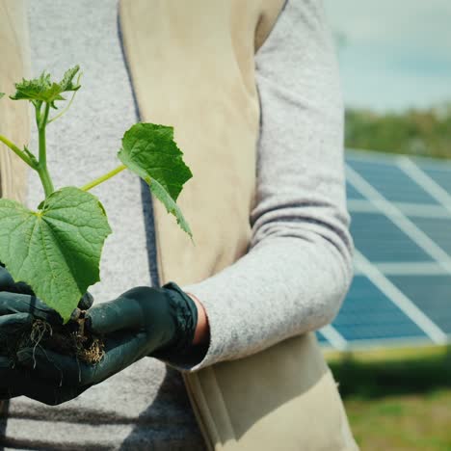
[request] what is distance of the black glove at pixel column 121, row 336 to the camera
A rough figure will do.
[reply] Approximately 1.42 m.
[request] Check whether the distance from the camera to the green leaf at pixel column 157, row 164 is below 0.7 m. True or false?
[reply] false
